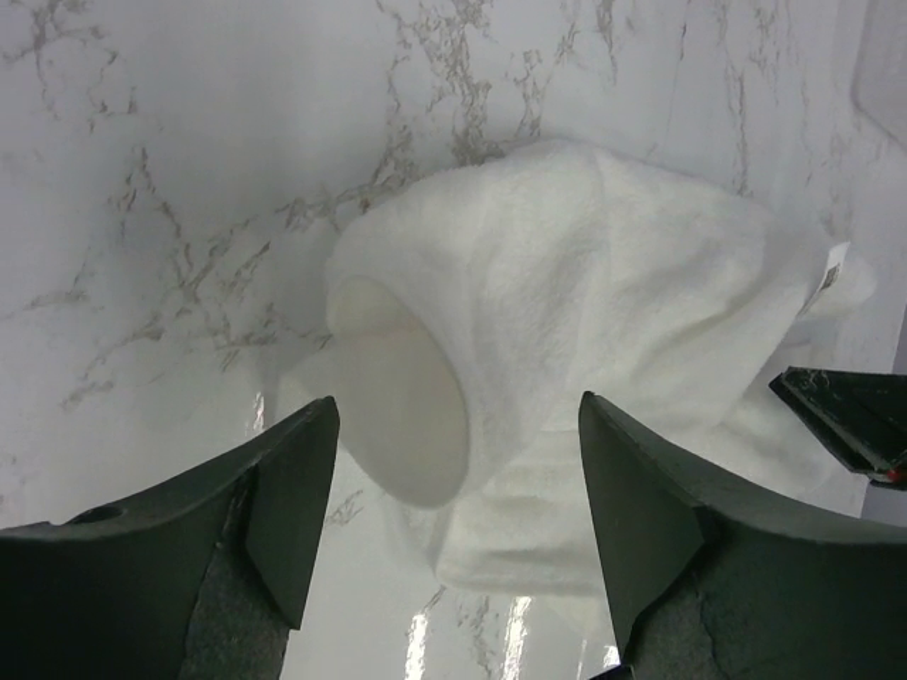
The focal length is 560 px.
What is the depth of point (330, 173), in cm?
23.2
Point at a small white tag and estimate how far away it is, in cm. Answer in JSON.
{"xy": [836, 255], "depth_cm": 33.2}
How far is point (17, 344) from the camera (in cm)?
18.1
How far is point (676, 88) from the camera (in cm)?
35.3
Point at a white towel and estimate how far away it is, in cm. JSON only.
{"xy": [559, 269], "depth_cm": 24.8}
